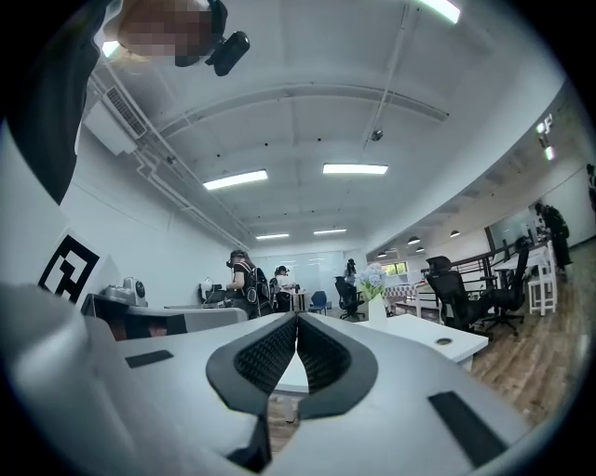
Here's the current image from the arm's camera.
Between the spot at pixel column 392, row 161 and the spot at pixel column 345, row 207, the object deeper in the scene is the spot at pixel column 345, row 207.
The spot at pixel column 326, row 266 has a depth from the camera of 19.2 feet.
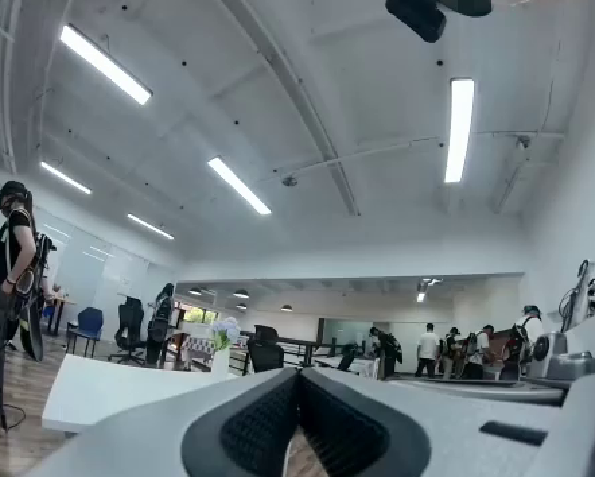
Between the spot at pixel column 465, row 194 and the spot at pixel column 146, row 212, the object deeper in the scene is the spot at pixel column 146, row 212.
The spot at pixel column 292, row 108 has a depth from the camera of 7.7 feet.
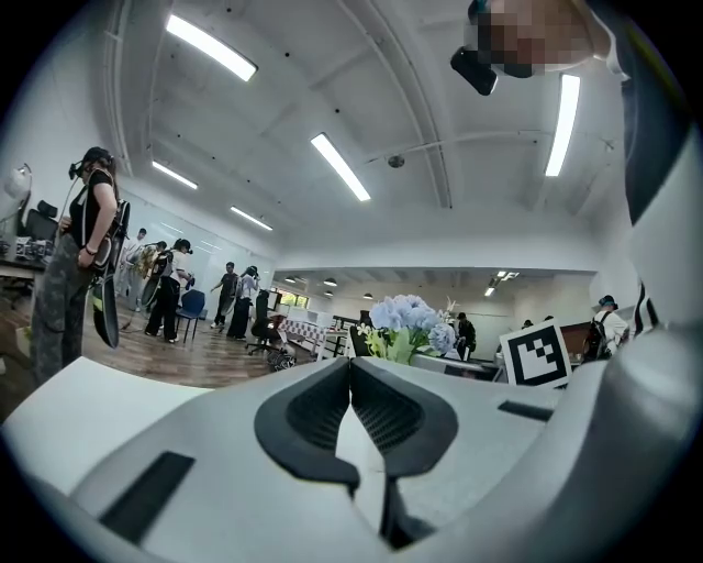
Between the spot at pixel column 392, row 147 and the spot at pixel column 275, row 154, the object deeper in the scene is the spot at pixel column 275, row 154.
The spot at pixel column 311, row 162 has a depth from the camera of 9.4 feet.
